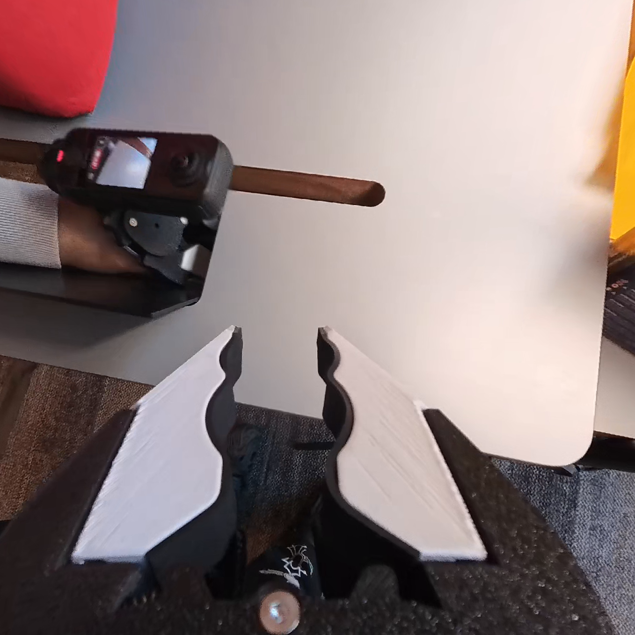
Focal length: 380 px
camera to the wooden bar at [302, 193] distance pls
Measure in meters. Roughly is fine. 0.31 meters
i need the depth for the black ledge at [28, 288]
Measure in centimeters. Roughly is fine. 22 centimeters
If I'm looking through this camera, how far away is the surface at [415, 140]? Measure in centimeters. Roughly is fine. 31 centimeters
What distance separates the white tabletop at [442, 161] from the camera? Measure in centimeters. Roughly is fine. 30 centimeters
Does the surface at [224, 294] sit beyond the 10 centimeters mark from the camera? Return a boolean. true
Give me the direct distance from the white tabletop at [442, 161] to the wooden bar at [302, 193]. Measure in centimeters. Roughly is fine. 10 centimeters
